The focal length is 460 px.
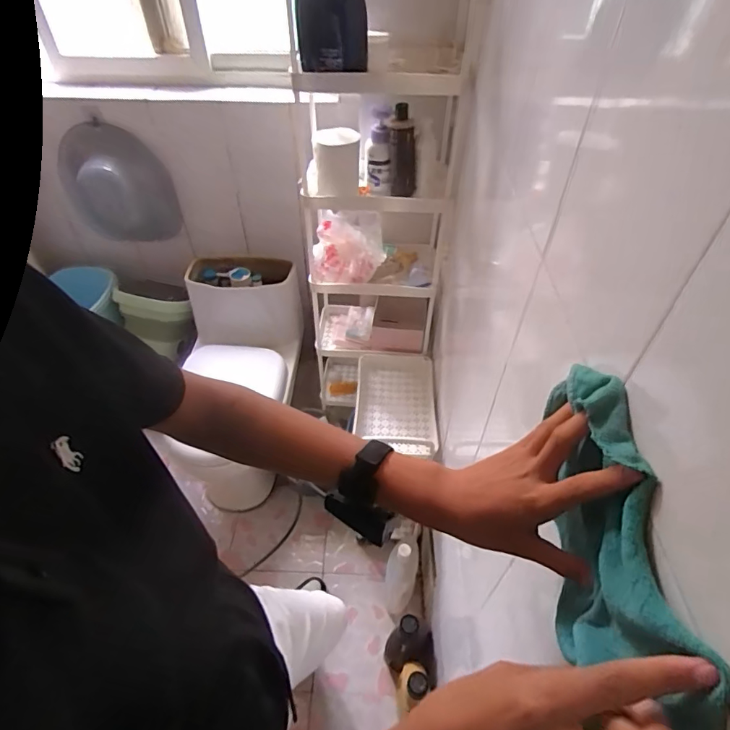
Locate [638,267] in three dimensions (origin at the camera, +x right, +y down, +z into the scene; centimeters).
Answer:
(61.5, -21.9, 103.2)

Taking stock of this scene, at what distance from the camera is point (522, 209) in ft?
3.64

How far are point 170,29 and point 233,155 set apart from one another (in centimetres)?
34.7

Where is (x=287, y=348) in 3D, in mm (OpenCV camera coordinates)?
(-260, -54, 1534)

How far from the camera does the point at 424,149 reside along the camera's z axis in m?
1.03

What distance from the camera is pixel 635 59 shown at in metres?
0.81

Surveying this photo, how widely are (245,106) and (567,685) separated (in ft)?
4.76

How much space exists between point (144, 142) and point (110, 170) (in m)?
0.13

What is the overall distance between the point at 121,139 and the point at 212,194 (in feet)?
0.95

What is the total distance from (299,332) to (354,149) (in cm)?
70.6

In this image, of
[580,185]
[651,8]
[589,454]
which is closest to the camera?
[589,454]

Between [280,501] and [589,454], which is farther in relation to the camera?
[280,501]

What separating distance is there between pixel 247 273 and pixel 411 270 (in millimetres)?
576

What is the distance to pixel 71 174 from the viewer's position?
1336 millimetres

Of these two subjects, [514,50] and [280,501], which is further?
[280,501]

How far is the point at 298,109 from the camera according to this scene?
1.27m

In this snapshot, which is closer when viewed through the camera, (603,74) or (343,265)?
(603,74)

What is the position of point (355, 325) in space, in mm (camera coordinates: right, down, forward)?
(-28, -115, 1335)

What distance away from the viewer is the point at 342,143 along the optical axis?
0.94 meters

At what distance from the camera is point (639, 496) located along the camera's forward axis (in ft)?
0.91

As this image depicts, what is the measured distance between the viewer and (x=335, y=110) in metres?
1.28

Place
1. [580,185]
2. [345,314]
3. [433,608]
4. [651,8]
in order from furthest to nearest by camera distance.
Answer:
[345,314] → [433,608] → [580,185] → [651,8]

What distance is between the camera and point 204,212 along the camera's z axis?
5.083 feet
